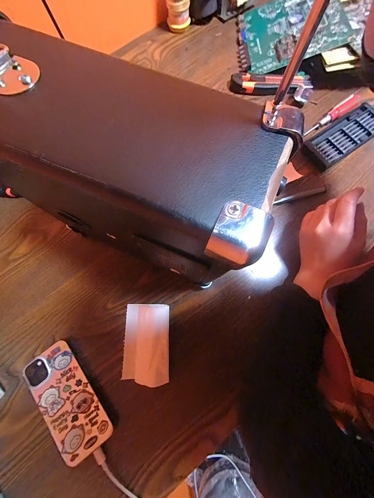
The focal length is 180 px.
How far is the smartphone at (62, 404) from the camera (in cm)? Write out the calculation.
Edges: (40, 354), (93, 452)
Real span across the line of sight ≈ 14.4 cm
Span in the image = √((93 − 40)² + (452 − 354)²) = 111 px
Depth = focal length × real span / span in the image = 180 × 14.4 / 111 = 23.4 cm
